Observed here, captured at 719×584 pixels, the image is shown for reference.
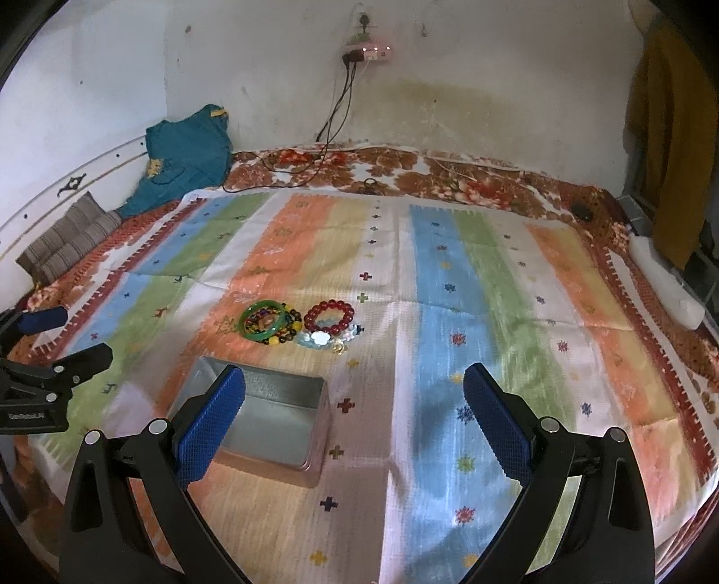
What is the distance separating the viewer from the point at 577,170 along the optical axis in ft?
2.508

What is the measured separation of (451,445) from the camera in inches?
9.61

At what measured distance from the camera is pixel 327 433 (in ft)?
0.834

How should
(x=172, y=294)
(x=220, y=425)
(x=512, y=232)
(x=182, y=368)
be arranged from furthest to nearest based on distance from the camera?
1. (x=512, y=232)
2. (x=172, y=294)
3. (x=182, y=368)
4. (x=220, y=425)

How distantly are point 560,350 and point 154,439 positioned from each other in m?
0.467

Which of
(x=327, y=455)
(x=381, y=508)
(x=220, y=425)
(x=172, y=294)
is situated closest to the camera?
(x=220, y=425)

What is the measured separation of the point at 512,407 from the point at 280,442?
24.0 cm

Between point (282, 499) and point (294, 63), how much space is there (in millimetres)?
1192

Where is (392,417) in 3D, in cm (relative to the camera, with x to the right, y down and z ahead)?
(3.4, 12.7, 26.3)

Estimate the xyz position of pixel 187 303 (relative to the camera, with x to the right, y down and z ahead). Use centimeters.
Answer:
(-28.2, 1.5, 39.1)

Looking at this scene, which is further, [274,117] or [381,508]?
[274,117]

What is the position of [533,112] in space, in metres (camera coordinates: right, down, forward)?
(0.634, -0.661, 0.692)

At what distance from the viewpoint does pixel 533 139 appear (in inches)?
29.86

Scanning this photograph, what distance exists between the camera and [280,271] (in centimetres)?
46.5

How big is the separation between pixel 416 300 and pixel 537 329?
0.680ft

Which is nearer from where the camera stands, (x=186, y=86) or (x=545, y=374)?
(x=545, y=374)

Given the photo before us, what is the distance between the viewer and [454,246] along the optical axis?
0.543m

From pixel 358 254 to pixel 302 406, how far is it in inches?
11.94

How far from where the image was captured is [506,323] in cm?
38.1

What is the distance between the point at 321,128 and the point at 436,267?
2.544 ft

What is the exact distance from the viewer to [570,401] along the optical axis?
0.885 ft

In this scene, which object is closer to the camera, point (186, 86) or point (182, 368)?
point (182, 368)

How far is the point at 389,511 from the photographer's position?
18.4cm
